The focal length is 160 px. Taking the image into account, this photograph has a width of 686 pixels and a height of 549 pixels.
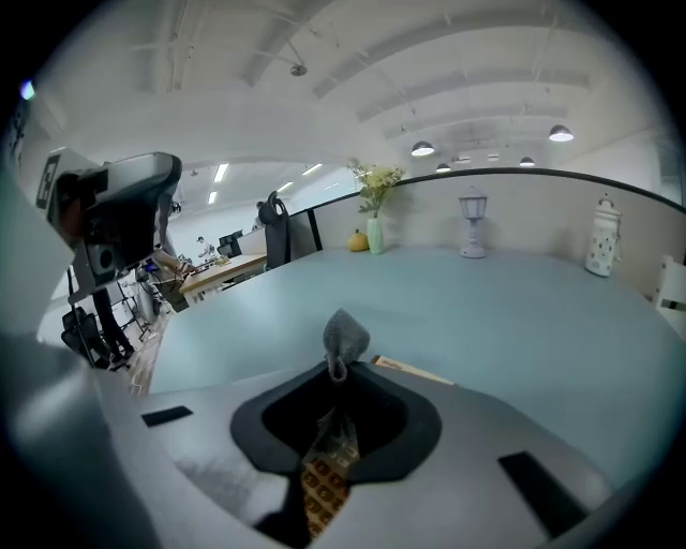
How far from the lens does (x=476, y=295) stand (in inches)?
8.75

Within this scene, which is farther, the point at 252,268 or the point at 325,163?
the point at 325,163

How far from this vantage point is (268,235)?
3.456 ft

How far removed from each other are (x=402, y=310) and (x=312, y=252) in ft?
2.761

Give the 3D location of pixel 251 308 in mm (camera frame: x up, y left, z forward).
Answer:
(-69, 219, 345)

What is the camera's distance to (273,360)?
18.4cm

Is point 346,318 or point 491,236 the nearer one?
point 346,318

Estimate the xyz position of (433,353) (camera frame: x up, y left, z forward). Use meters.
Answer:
(-0.079, -0.094, 0.151)

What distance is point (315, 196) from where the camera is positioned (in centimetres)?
525.2

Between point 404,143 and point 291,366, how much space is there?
6.045 metres

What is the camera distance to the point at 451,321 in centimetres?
18.8

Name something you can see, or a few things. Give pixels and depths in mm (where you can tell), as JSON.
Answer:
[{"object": "small grey cloth", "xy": [346, 335], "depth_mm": 100}, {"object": "vase", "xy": [374, 233], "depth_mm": 537}, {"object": "calculator", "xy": [319, 490]}]

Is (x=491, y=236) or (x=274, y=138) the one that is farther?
(x=274, y=138)

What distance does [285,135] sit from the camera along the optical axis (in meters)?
2.032

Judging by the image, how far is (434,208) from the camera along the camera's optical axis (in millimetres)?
488

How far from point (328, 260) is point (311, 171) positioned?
16.377 ft

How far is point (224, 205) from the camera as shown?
13.591 feet

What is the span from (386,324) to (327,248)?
0.762 metres
